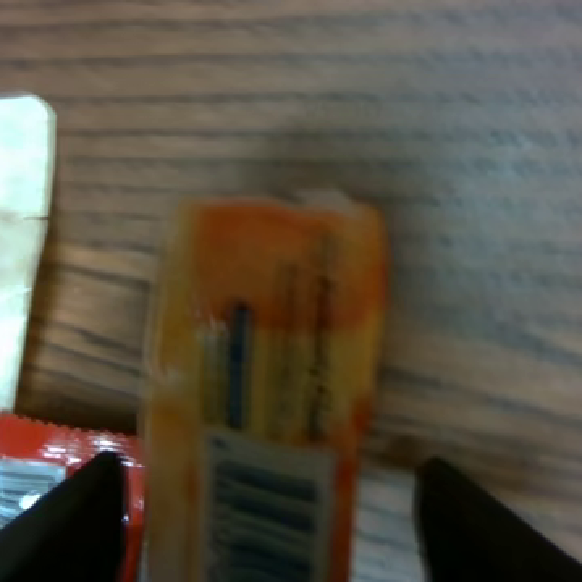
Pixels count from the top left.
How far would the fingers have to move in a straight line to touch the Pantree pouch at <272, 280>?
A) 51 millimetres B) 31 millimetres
A
